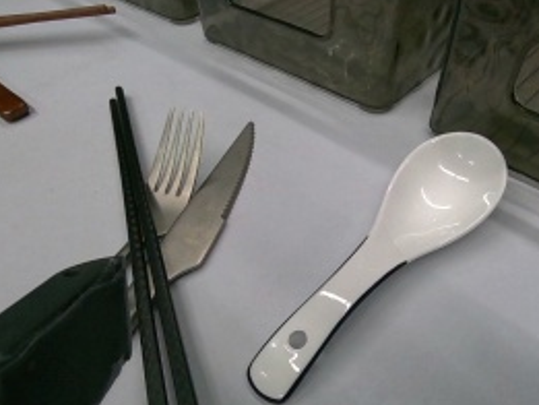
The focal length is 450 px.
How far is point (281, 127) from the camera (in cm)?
23.6
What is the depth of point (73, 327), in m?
0.07
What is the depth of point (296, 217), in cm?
19.4
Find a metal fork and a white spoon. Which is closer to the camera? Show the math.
Metal fork: at (174, 153), depth ~ 20.5 cm
White spoon: at (438, 193), depth ~ 18.1 cm
Depths: 18.1 < 20.5
Answer: white spoon
